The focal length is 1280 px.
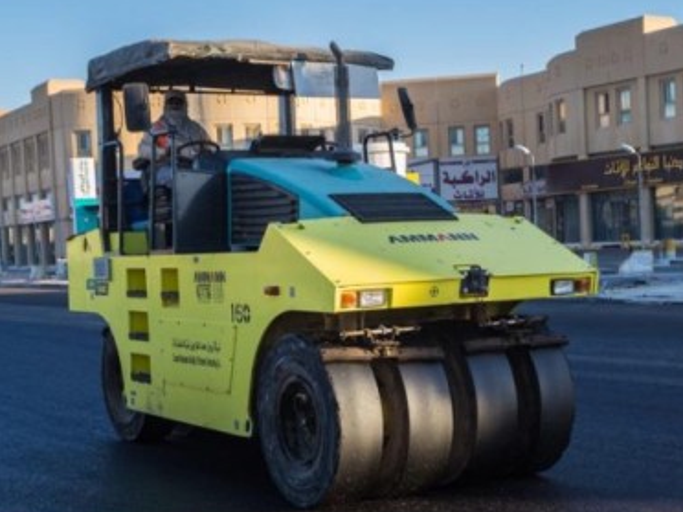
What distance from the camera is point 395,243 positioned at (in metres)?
6.81

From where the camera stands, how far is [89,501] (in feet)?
24.5

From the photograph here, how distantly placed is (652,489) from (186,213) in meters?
3.30

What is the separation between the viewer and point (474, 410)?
273 inches

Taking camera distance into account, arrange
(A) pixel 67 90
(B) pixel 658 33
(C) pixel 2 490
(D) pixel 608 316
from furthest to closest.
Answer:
(A) pixel 67 90 > (B) pixel 658 33 > (D) pixel 608 316 > (C) pixel 2 490

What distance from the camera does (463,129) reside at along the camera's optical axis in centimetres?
6962

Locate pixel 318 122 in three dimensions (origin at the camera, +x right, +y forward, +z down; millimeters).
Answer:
(-154, 8829, -917)

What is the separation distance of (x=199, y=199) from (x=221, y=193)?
0.14 m

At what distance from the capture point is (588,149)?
58.0 metres

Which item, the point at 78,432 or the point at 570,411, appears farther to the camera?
the point at 78,432

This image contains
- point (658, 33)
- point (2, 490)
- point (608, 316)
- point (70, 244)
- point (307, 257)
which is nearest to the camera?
point (307, 257)

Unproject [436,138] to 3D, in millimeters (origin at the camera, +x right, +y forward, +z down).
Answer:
(5218, 70441, -6461)

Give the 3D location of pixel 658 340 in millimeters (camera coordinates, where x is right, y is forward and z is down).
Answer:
(4193, 16661, 1114)

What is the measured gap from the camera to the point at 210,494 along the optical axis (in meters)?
7.49

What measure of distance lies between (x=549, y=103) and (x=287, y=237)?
55.6 meters

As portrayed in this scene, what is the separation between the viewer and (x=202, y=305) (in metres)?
7.74

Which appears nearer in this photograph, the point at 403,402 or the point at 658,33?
the point at 403,402

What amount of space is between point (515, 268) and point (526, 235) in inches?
22.9

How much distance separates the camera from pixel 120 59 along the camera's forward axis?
29.7ft

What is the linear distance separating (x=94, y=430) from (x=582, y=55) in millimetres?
50209

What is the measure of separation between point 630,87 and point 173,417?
163 feet

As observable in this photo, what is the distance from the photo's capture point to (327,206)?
7.19 m

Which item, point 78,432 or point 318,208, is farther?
point 78,432
